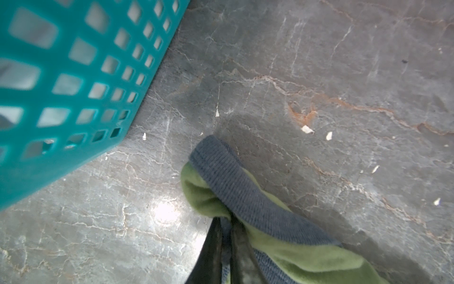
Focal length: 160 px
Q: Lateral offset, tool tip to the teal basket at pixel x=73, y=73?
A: left by 2.0 inches
